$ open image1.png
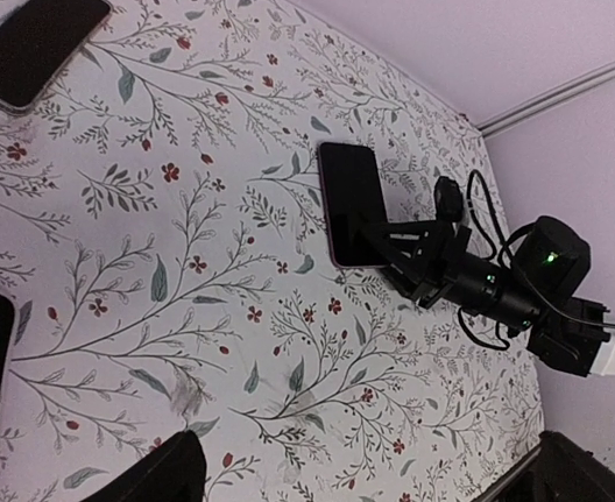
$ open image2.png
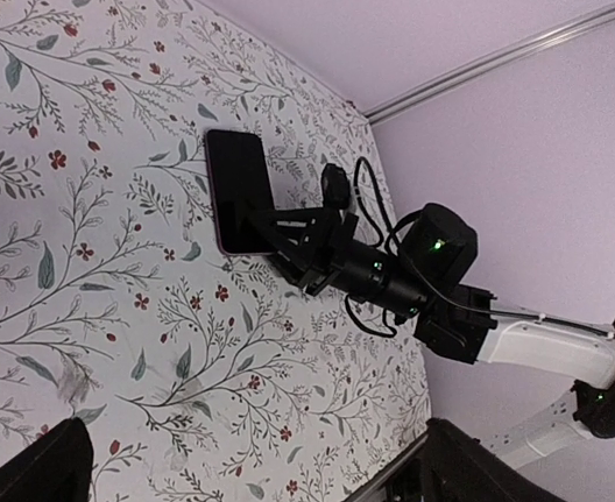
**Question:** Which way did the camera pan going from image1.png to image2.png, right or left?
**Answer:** right

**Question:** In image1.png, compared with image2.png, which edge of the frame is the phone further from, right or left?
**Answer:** left

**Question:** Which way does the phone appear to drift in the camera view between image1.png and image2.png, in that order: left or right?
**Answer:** left

